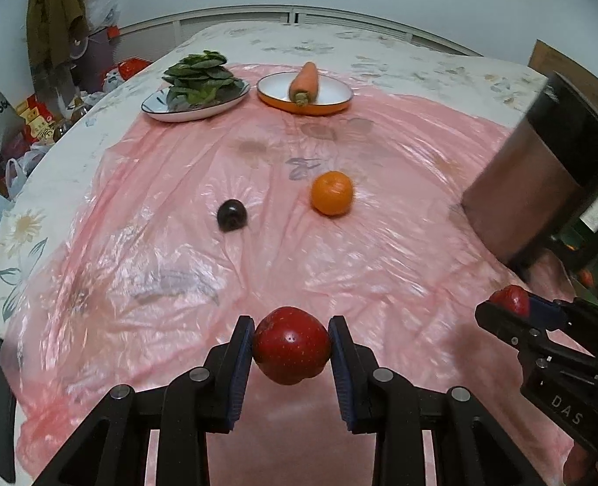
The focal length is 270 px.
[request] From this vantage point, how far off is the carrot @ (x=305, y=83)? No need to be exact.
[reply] I'd say 37 cm.
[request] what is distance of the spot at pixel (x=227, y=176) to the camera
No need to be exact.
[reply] 27 cm.
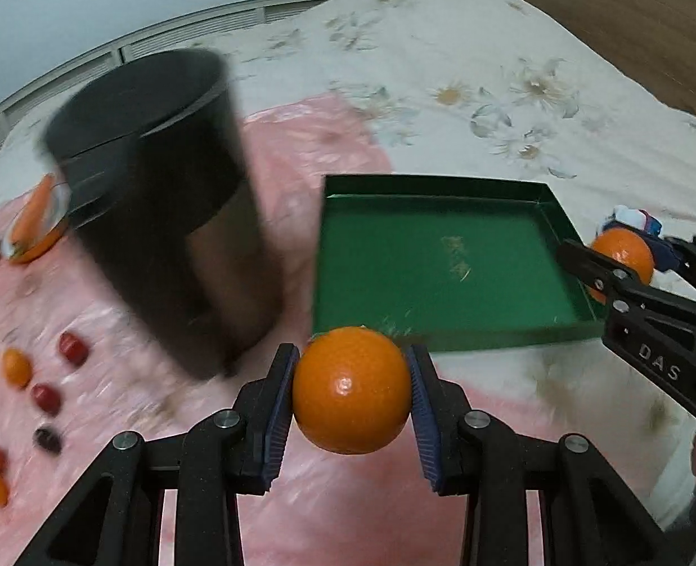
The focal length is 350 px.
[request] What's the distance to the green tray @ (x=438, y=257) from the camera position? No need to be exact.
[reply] I'd estimate 36 cm.
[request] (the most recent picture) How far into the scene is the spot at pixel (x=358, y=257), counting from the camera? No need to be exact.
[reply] 36 cm.
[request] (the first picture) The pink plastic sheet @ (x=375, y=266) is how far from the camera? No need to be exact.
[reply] The depth is 23 cm.
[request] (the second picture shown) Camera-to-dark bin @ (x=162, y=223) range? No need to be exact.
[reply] 16 cm.
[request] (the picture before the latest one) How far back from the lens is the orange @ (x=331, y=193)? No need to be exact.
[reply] 25 cm, roughly.
